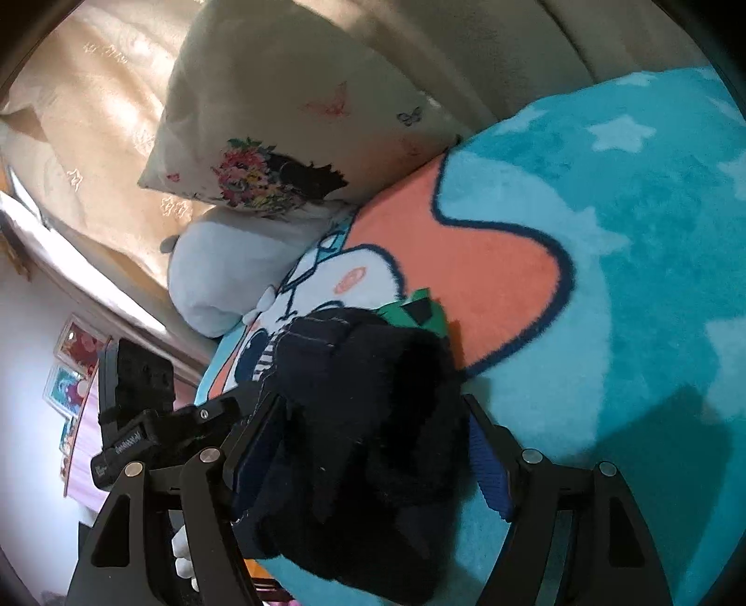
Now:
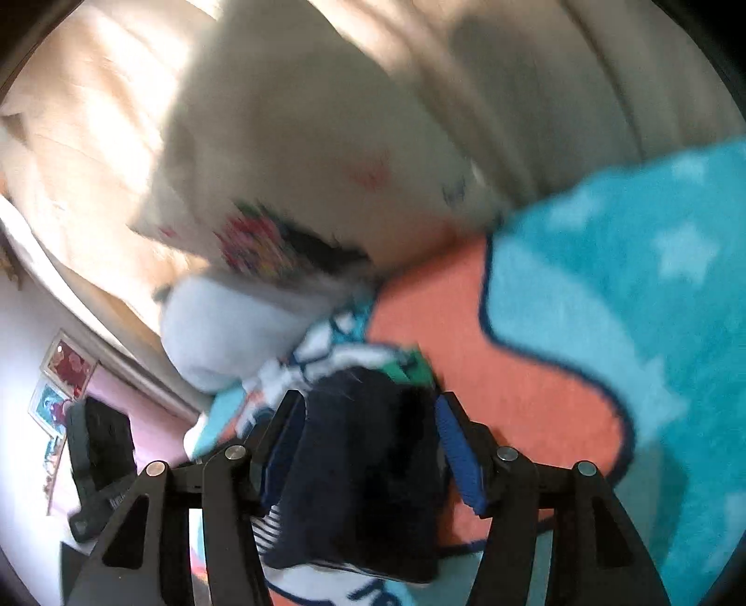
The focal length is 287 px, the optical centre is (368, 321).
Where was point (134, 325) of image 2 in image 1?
[143, 281]
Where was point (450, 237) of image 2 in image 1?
[412, 155]
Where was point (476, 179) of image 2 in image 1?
[431, 107]
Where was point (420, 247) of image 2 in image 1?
[387, 167]
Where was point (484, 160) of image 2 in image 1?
[436, 90]
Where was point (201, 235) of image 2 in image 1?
[201, 173]
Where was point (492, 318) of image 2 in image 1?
[441, 203]
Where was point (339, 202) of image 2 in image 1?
[311, 130]
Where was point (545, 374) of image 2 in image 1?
[483, 233]
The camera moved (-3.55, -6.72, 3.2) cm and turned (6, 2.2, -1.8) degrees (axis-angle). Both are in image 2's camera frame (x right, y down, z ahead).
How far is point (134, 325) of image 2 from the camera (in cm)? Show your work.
Same point in image 1: (143, 281)
Lens distortion: too large to triangulate
Depth by eye ~ 48.0 cm
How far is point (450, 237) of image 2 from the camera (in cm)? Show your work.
Same point in image 1: (412, 155)
Lens distortion: too large to triangulate
Depth by eye ~ 25.5 cm
